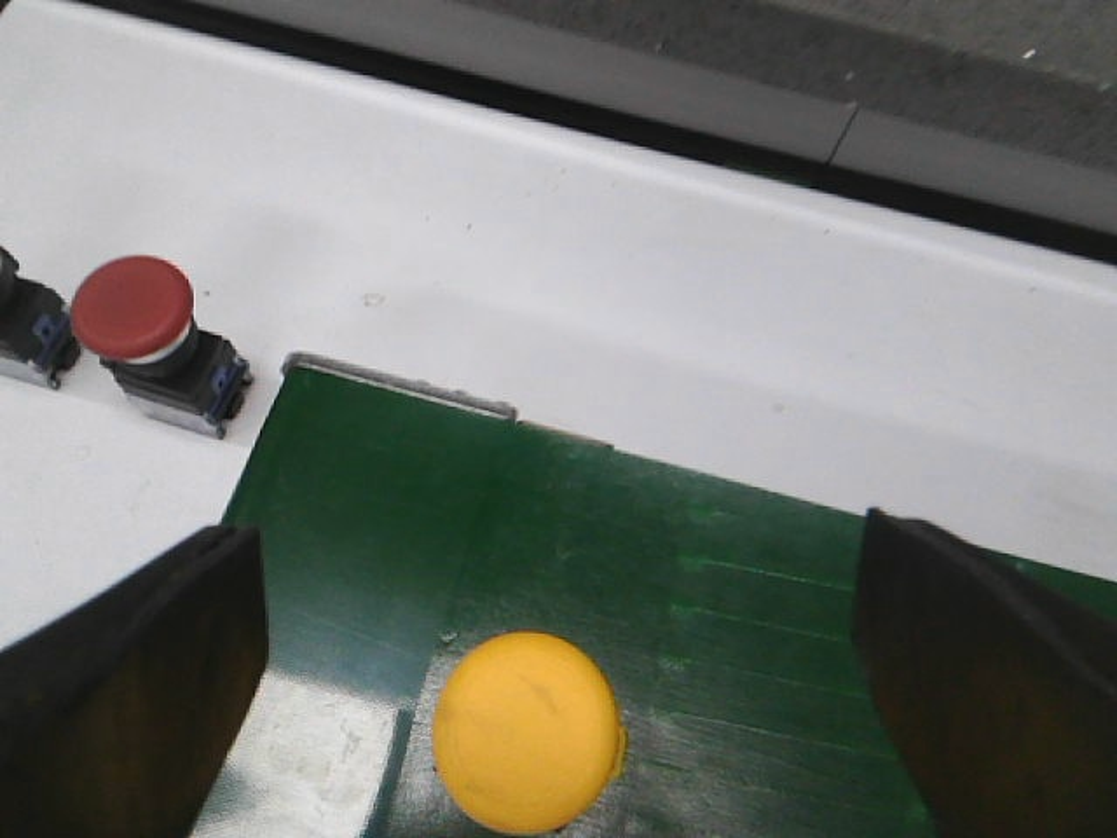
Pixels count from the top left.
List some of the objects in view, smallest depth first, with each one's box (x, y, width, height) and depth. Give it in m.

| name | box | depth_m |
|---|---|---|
| green tray | [227, 367, 707, 471] | 0.260 |
| red push button | [72, 255, 122, 108] | 0.280 |

